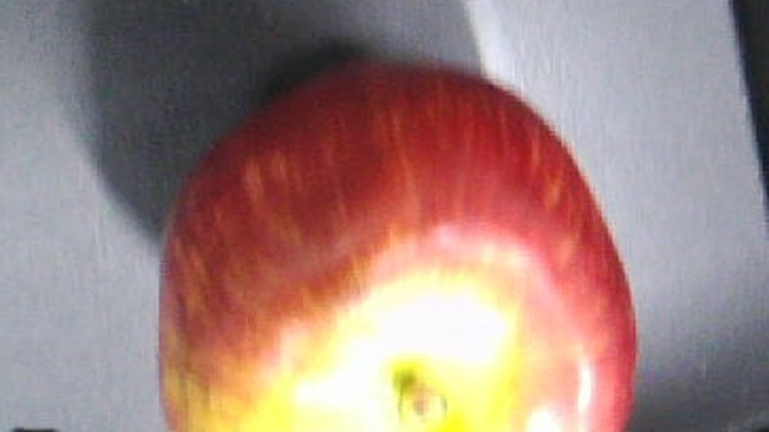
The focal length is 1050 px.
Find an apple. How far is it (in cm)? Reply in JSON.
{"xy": [399, 331], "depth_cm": 13.0}
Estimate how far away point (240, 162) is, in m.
0.143
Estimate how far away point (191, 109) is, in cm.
19.3
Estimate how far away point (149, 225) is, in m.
0.201
